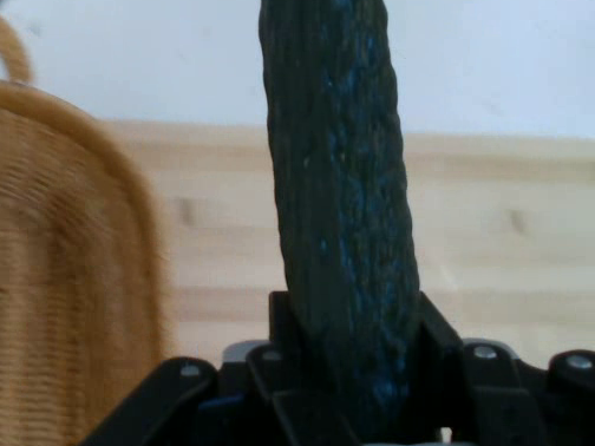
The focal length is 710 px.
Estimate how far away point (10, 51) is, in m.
0.461
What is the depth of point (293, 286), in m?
0.155
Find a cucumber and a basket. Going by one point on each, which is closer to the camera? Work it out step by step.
Cucumber: pixel (339, 163), depth ≈ 14.7 cm
Basket: pixel (4, 315), depth ≈ 43.4 cm
Compare the depths: 14.7 < 43.4
Answer: cucumber
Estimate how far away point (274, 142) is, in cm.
15.8
